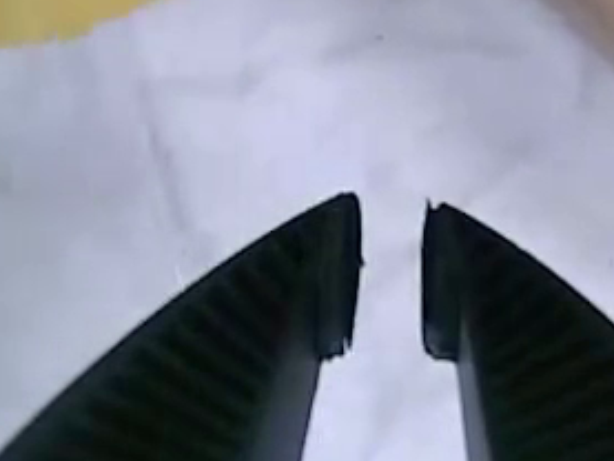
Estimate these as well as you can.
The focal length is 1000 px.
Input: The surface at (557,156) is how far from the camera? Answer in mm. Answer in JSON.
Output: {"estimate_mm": 184}
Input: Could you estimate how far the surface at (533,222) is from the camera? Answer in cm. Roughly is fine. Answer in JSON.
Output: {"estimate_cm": 19}
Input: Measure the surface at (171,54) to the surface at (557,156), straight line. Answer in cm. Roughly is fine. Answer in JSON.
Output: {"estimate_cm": 7}
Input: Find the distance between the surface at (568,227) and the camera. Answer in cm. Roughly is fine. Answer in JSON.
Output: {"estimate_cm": 19}
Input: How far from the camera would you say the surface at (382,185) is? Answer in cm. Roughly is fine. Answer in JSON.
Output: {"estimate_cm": 19}
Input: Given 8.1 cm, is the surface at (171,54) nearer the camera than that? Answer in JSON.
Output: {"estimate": false}
